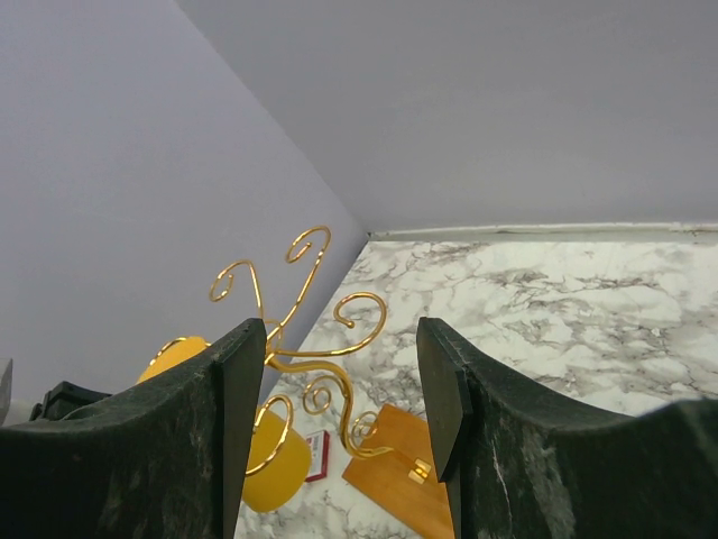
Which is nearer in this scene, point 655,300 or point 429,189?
point 655,300

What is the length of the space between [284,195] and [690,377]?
72.1 centimetres

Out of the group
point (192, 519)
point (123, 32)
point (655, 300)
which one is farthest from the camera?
point (123, 32)

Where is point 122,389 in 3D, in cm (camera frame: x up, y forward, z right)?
(-18.8, 70.3, -38.3)

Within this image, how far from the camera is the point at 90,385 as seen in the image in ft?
2.21

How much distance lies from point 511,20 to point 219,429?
558 millimetres

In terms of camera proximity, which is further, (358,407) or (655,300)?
(358,407)

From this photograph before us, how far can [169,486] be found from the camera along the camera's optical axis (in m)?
0.07

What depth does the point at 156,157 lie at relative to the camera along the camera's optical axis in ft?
2.39

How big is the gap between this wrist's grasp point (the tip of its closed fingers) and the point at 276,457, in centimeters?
30.8

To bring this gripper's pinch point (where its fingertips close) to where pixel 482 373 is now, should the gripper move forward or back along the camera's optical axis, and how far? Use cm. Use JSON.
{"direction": "back", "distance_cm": 5.6}

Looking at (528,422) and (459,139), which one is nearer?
(528,422)

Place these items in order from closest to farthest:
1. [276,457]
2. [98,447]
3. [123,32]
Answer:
1. [98,447]
2. [276,457]
3. [123,32]

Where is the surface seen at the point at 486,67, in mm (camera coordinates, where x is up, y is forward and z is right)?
(263, 567, 162)

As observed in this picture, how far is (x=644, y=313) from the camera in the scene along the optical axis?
1.773 feet

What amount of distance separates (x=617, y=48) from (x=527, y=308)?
1.119 ft

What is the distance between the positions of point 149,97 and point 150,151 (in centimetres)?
8.8

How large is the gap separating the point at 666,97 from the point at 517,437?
574 mm

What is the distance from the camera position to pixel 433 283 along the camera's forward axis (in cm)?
78.9

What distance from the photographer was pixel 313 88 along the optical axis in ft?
2.49

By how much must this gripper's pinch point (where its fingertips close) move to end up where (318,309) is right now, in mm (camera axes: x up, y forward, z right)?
(-64, 817, -87)

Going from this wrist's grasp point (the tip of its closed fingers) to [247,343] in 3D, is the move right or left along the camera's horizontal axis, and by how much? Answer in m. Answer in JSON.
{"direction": "left", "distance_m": 0.025}

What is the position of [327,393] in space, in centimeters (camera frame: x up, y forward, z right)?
(-20.8, 75.5, -5.8)

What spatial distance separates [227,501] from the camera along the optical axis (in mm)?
104

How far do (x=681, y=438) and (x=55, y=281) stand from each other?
30.13 inches

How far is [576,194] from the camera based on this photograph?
65.8 cm

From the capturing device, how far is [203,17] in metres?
0.75
